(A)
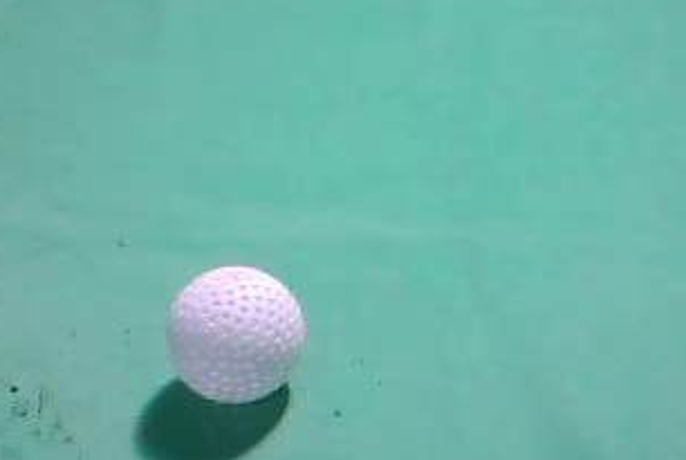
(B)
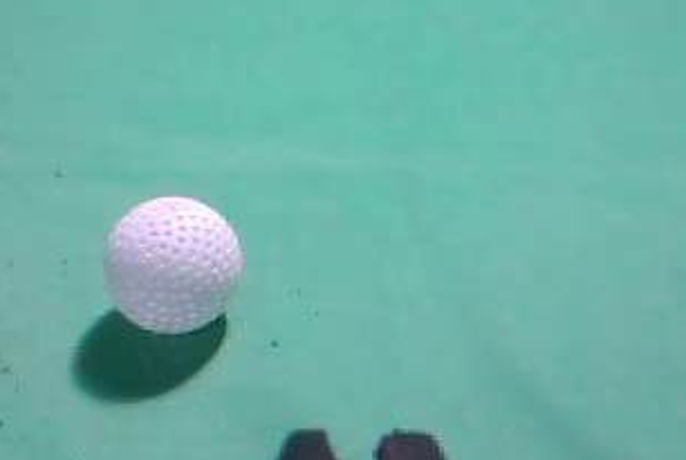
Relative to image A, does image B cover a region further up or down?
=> down
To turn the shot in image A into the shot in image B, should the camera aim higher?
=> no
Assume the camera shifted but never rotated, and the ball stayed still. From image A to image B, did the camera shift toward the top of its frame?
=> no
